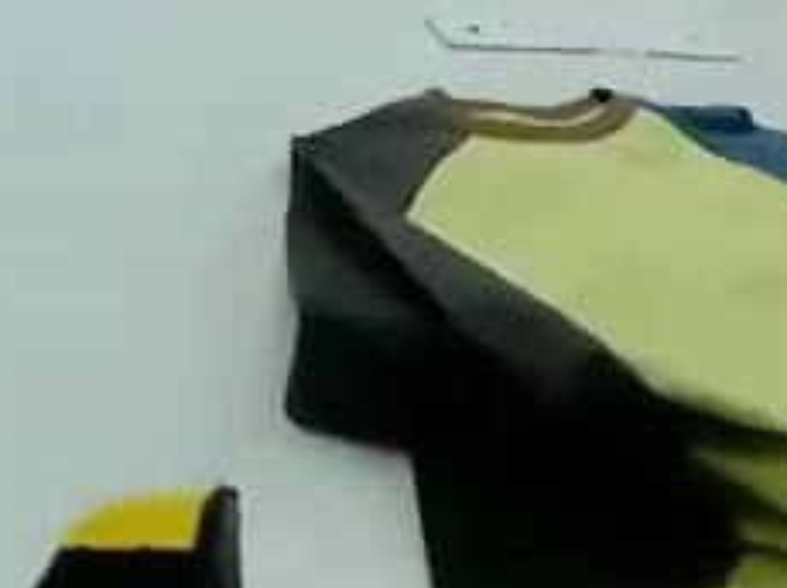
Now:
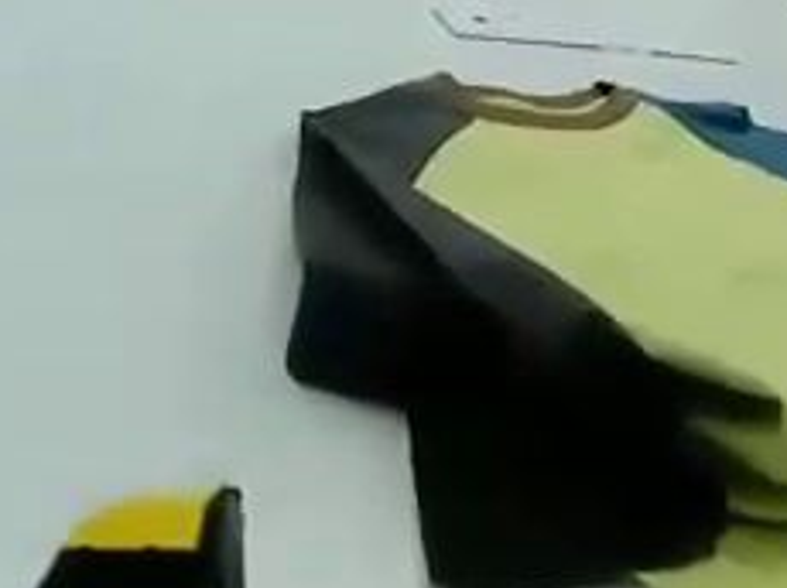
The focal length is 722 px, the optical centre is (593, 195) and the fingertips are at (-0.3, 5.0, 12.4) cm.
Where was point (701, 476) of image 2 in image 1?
[710, 502]
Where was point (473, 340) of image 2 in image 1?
[475, 382]
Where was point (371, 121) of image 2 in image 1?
[364, 143]
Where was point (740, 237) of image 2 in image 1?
[743, 246]
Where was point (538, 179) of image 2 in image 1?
[536, 197]
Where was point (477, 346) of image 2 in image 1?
[478, 388]
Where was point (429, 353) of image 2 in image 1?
[430, 394]
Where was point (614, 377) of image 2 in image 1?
[620, 416]
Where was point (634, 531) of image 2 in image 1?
[644, 562]
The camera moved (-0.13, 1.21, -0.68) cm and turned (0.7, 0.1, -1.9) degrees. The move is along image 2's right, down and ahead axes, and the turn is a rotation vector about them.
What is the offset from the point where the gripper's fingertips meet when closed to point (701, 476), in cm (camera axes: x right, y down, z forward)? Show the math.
Match in image 1: (710, 502)
Lens distortion: too large to triangulate
Depth ≈ 21.0 cm
Right of the camera ≈ 3.3 cm
Down from the camera ≈ 8.8 cm
Offset = (right, down, depth) − fingertips = (3.3, 8.8, 21.0) − (-0.3, 5.0, 12.4) = (3.6, 3.8, 8.6) cm
Between the fingers? no
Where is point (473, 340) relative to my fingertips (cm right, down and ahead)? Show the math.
Match in image 1: (475, 382)
Lens distortion: small
With the camera's turn undone = (475, 382) rotated by (-0.7, -0.1, 1.9) degrees = (467, 387)
Parallax in y = 387 − 340 = 47 px
Pixels from centre = 387 − 195 = 192 px
Depth = (focal length × move down − pixels from centre × move ahead) / parallax = (722 × 1.21 − 192 × (-0.68)) / 47 = (873.62 − (-130.56)) / 47 = 1004.18 / 47 = 21.4 cm
Right of the camera = (x − centre x) × depth / focal length = (473 − 593) × 21.4 / 722 = -3.6 cm
Down from the camera = (y − centre y) × depth / focal length = (340 − 195) × 21.4 / 722 = 4.3 cm
Offset = (right, down, depth) − fingertips = (-3.6, 4.3, 21.4) − (-0.3, 5.0, 12.4) = (-3.3, -0.7, 9.0) cm
Between the fingers? no
